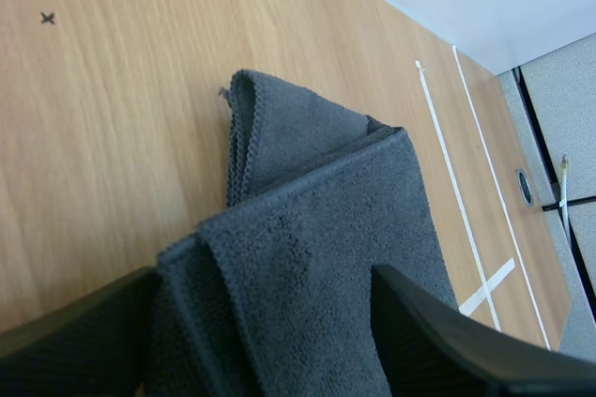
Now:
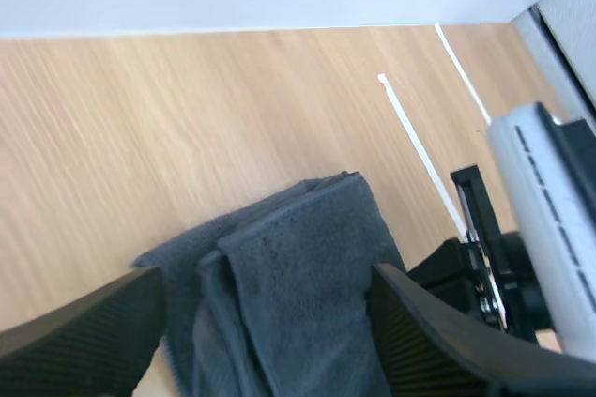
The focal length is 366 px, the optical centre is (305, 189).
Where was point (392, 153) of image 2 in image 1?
[422, 129]
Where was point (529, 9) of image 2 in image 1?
[513, 70]
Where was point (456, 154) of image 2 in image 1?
[464, 156]
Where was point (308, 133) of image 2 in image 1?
[365, 75]
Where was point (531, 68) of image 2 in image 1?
[508, 119]
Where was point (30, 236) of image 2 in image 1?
[118, 23]
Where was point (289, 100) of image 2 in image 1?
[354, 39]
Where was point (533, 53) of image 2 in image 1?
[510, 109]
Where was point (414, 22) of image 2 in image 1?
[440, 36]
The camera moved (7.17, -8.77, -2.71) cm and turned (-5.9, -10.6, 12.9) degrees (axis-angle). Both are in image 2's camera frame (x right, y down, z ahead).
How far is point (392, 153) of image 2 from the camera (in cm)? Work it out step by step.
In image 1: (422, 129)
Lens distortion: small
Without the rotation = (422, 129) rotated by (5.9, 10.6, -12.9) degrees = (483, 48)
Shift in y = 48 − 153 = -105 px
Pixels from centre = 48 − 189 = -141 px
Depth = (focal length × move down − pixels from centre × move ahead) ÷ shift = (366 × (-8.77) − (-141) × (-2.71)) ÷ (-105) = (-3209.82 − 382.11) ÷ (-105) = -3591.93 ÷ (-105) = 34.2 cm
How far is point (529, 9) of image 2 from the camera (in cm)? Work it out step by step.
In image 1: (513, 70)
Lens distortion: small
Without the rotation = (513, 70) rotated by (5.9, 10.6, -12.9) degrees = (583, -54)
Shift in y = -54 − 9 = -63 px
Pixels from centre = -54 − 189 = -243 px
Depth = (focal length × move down − pixels from centre × move ahead) ÷ shift = (366 × (-8.77) − (-243) × (-2.71)) ÷ (-63) = (-3209.82 − 658.53) ÷ (-63) = -3868.35 ÷ (-63) = 61.4 cm
